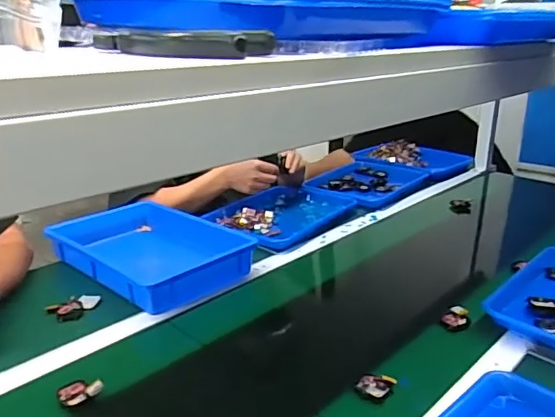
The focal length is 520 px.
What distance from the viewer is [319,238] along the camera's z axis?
1098 millimetres

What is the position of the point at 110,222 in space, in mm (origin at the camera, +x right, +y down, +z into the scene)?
(-364, 30, 1130)

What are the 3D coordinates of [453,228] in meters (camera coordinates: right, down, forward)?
(0.590, 0.067, 1.735)

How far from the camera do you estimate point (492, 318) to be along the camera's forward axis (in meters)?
0.775

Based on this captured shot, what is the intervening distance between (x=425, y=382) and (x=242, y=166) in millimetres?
636

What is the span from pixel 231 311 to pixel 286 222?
15.66 inches

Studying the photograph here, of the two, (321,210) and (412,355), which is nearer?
(412,355)

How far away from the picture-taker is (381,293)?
6.825 ft

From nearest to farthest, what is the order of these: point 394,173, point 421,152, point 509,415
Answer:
point 509,415 < point 394,173 < point 421,152

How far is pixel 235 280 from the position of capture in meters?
0.911

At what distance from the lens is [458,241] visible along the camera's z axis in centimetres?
172.4

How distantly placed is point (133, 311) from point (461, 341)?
1.658 ft

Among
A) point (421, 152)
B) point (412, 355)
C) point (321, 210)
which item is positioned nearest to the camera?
point (412, 355)

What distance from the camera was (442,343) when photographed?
760mm

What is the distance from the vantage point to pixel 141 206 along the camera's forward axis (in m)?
1.145

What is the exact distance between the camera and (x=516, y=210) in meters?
2.144

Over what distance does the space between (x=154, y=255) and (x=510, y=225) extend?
1.623m

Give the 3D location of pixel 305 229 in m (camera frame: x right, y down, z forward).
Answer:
(0.061, 0.045, 1.121)

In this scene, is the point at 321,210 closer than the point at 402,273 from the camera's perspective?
Yes

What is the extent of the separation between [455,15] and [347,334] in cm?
194.3

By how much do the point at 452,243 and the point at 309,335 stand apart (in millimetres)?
962

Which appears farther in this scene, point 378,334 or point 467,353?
point 378,334

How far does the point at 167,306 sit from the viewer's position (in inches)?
31.90
